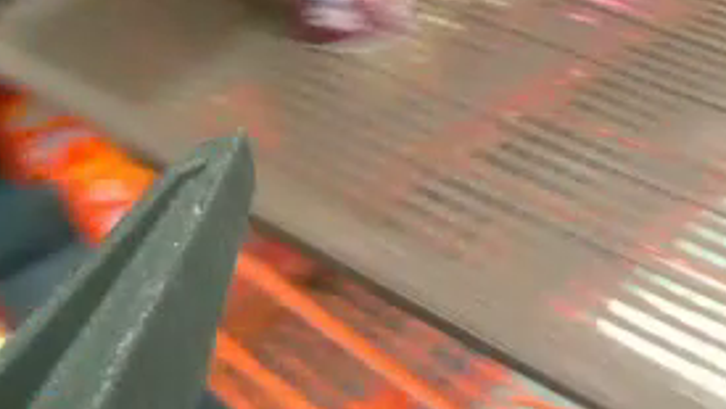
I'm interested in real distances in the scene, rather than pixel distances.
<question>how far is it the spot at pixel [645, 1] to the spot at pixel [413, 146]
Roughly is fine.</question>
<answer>roughly 168 millimetres</answer>
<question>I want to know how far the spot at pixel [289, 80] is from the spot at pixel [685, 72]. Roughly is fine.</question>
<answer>roughly 219 millimetres</answer>
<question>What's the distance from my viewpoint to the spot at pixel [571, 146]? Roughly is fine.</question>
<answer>roughly 427 millimetres</answer>
